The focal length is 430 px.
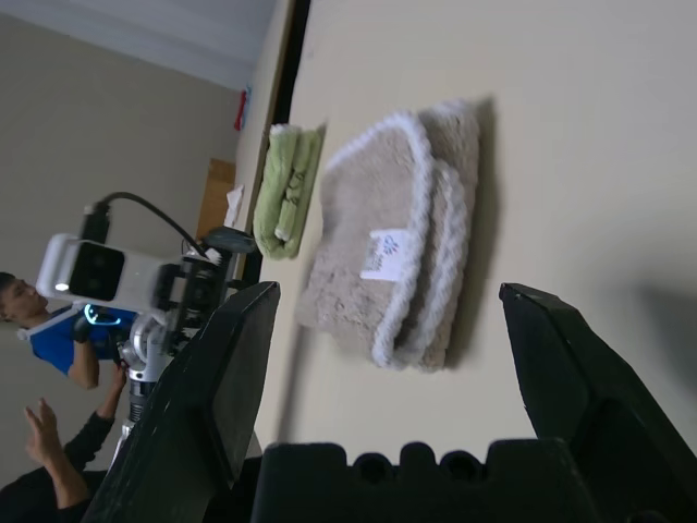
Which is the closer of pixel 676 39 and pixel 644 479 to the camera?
pixel 644 479

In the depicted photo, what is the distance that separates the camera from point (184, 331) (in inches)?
13.33

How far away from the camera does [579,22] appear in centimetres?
17.2

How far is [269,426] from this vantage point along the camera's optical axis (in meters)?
0.497

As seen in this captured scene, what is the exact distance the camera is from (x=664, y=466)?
6.3cm

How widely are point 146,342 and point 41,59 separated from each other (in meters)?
2.404

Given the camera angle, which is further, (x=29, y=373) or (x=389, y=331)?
(x=29, y=373)

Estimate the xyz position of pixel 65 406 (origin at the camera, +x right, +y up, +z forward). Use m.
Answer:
(-1.312, -0.698, 2.023)

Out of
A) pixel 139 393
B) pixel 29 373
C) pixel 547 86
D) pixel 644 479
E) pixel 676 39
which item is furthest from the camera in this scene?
pixel 29 373

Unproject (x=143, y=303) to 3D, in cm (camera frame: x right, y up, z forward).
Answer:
(-15.7, -3.4, 33.9)

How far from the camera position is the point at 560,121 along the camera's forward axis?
0.169 metres

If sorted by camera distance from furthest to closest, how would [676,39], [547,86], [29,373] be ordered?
[29,373] → [547,86] → [676,39]

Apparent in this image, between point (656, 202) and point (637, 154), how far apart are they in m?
0.019

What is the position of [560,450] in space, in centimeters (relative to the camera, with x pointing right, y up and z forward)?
(3.2, -2.7, 6.1)

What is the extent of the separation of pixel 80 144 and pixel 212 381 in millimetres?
2469

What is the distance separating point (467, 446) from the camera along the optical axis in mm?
177

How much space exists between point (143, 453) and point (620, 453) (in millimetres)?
78

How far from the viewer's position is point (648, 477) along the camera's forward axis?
0.066 meters

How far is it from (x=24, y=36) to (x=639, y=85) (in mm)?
2742

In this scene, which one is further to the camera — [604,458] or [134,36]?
[134,36]

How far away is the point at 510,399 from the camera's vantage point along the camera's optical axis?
6.37 inches

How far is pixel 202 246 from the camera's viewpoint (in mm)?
362

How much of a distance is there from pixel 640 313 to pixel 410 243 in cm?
10.2
